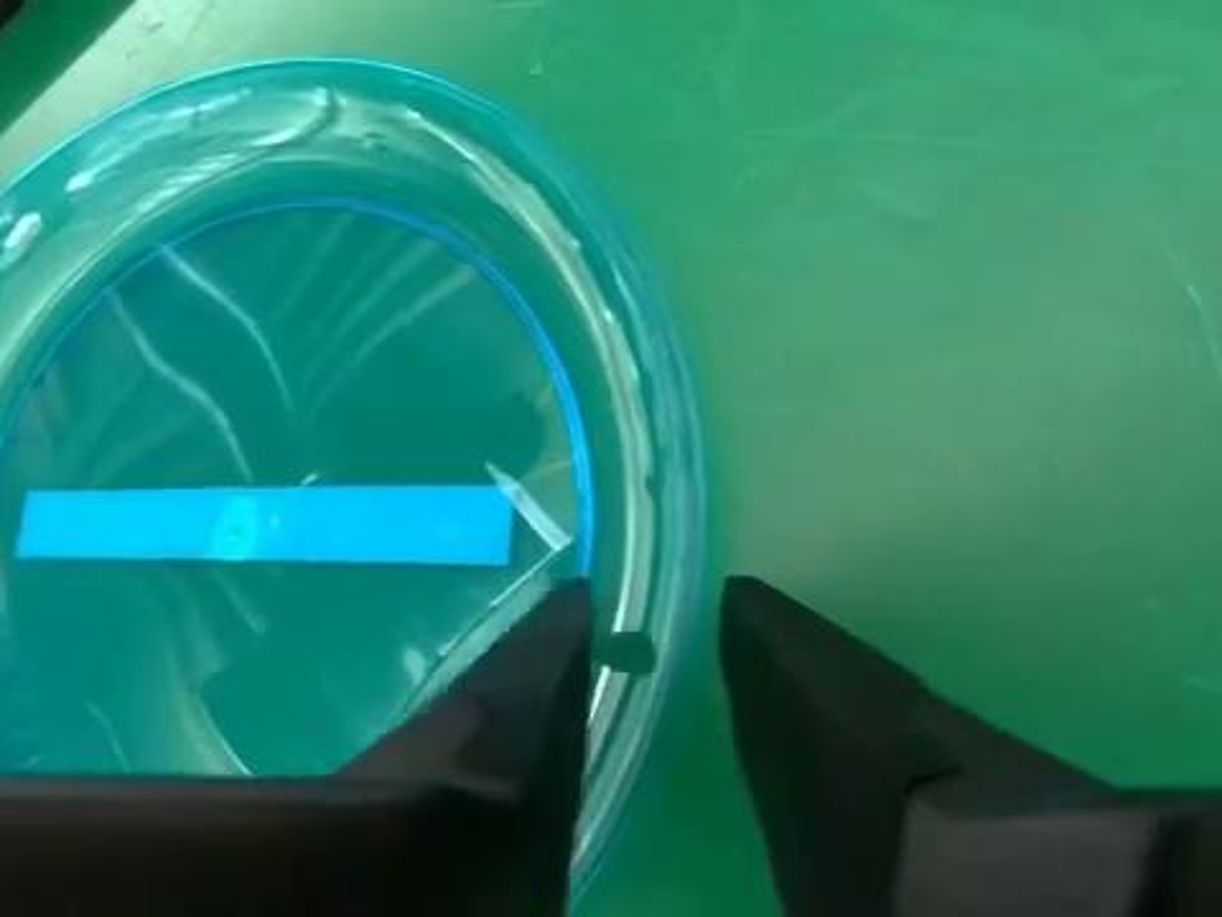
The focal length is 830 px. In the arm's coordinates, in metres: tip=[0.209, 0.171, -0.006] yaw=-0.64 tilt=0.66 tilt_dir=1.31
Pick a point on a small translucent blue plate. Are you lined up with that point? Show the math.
Small translucent blue plate: pixel (240, 459)
Going straight down, the gripper lands at: (653, 611)
Error right in the picture ~ -0.064 m
Error up in the picture ~ 0.024 m
Picture right, in the arm's axes = (cos(yaw), sin(yaw)) = (cos(-0.64), sin(-0.64)) = (0.802, -0.597)
Picture up, in the arm's axes = (-sin(yaw), cos(yaw)) = (0.597, 0.802)
Move = error right * picture right + error up * picture up = -0.064 * (0.802, -0.597) + 0.024 * (0.597, 0.802) = (-0.037, 0.057) m
New position = tip + move = (0.209, 0.171) + (-0.037, 0.057) = (0.172, 0.228) m
Length of the move = sqrt((-0.037)**2 + 0.057**2) = 0.068 m
Lined up (within 0.02 m)? 0.068 >= 0.02, so no
